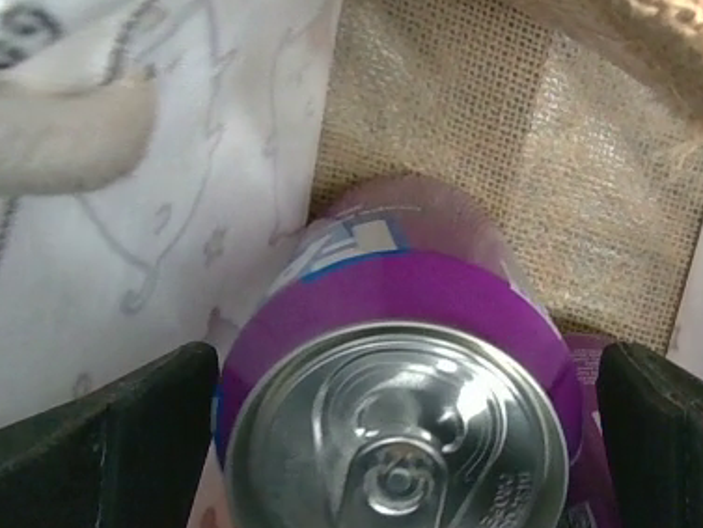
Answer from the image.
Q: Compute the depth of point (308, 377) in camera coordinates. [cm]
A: The depth is 11.2 cm.
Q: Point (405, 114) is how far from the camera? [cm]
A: Somewhere near 21.0 cm.
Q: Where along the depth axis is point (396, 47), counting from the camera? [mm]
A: Approximately 205 mm.
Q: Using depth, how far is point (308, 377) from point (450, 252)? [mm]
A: They're about 34 mm apart.
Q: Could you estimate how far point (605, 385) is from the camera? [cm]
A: About 13.9 cm from the camera.
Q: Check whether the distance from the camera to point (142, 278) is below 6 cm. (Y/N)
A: N
